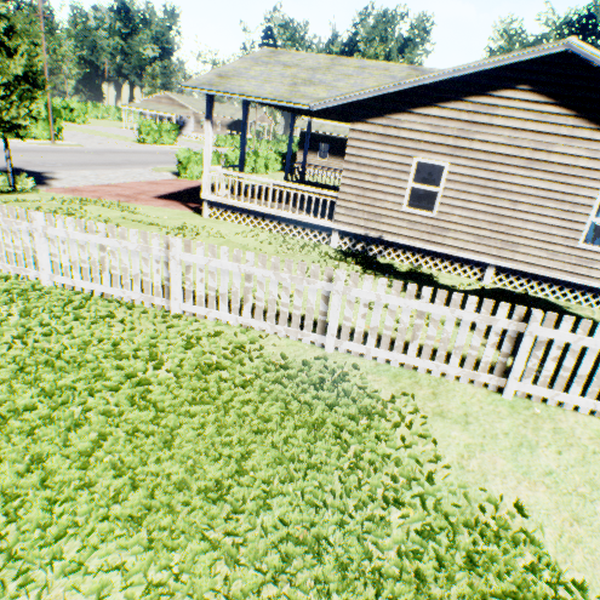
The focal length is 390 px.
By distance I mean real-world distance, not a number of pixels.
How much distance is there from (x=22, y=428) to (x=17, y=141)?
119ft

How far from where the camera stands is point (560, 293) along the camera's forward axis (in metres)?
11.8

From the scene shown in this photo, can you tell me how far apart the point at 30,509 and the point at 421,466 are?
3.17 metres

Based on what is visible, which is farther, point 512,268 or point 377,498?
point 512,268

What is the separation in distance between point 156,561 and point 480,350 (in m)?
5.26

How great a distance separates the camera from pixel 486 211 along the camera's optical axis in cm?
1099

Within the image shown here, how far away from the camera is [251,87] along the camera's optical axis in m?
12.3

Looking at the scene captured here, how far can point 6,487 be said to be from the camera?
10.0 ft

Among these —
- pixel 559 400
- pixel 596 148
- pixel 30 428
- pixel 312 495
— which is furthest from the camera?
pixel 596 148

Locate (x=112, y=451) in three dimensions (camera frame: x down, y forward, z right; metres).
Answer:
(1.30, 3.48, -1.61)

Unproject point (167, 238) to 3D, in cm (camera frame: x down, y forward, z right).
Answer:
(-91, 576, -191)

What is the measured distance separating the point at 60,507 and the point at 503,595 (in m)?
3.24

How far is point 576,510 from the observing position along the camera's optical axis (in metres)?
3.43

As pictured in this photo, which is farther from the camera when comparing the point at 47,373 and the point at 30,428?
the point at 47,373

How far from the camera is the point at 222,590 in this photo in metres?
2.58

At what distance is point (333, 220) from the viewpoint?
42.0 ft

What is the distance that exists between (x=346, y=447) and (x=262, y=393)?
1130mm

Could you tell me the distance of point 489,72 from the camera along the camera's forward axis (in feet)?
32.3

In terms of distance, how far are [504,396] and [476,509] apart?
80.3 inches

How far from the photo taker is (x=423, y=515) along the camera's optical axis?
10.4ft

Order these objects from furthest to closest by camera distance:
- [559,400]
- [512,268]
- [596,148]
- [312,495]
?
[512,268], [596,148], [559,400], [312,495]

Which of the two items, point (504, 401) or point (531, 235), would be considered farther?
point (531, 235)

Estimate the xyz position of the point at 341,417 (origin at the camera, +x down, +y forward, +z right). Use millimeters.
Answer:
(1258, 4180, 454)
